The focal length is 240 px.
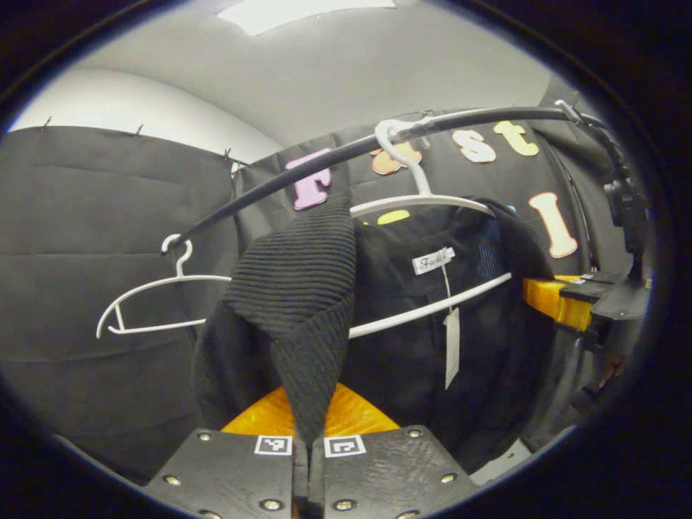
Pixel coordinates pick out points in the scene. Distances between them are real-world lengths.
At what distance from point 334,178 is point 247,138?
1.884 m

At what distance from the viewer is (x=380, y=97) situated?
2060mm

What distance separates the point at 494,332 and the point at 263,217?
3.861 feet

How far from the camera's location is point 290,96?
77.34 inches

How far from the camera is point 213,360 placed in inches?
4.29

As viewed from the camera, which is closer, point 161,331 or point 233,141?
point 161,331

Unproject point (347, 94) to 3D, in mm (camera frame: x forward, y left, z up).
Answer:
(1997, -122, 2131)

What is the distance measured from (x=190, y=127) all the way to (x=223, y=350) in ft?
7.596

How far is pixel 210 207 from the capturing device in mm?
1049

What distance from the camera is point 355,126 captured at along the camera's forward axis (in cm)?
114.2

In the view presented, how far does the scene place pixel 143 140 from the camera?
0.698 meters

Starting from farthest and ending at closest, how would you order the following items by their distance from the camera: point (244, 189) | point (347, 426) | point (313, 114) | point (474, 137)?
point (313, 114) > point (244, 189) > point (474, 137) > point (347, 426)

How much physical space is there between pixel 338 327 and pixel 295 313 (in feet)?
0.066

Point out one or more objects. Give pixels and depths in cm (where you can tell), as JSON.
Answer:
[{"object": "empty white hanger", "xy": [157, 303]}, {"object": "black stand fitting", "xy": [629, 205]}, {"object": "black ribbed knit garment", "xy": [295, 288], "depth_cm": 10.1}, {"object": "black rail", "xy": [305, 167], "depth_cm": 24.8}]

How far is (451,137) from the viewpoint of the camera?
90.8 centimetres

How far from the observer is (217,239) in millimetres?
1030

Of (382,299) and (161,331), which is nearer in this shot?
(382,299)

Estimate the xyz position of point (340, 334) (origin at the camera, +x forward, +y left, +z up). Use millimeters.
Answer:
(97, 2, -38)
